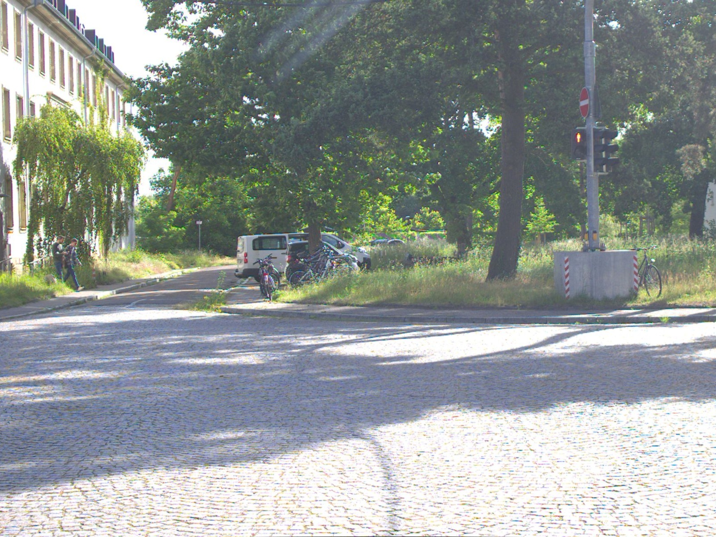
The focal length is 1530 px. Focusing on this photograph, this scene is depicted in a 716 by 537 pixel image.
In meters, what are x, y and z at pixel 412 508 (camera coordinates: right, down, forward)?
(0.30, 1.31, 8.46)

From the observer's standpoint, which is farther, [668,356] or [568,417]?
[668,356]

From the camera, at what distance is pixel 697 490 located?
8950mm

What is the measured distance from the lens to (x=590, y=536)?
7.67 metres

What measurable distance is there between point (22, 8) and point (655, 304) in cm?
3908

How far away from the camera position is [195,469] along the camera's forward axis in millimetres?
9912

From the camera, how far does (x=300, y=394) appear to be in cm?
1474

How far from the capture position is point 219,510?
8.47 m

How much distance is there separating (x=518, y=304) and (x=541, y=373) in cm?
1325

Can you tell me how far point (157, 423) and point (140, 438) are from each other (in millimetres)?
814

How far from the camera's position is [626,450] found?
422 inches

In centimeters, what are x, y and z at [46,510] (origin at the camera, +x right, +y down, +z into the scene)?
(-176, 135, 866)

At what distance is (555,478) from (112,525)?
286 cm

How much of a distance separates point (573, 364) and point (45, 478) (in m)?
9.22

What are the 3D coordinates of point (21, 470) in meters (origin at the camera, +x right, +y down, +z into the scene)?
(-2.22, 1.32, 10.14)

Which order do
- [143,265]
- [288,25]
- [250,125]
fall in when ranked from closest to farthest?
[288,25] < [250,125] < [143,265]

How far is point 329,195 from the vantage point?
1921 inches

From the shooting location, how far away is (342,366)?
18.1m

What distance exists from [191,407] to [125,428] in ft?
4.17

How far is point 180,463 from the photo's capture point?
33.2ft

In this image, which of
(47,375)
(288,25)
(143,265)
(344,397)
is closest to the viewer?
(344,397)

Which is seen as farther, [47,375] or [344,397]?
[47,375]

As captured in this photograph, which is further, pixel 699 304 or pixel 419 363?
pixel 699 304
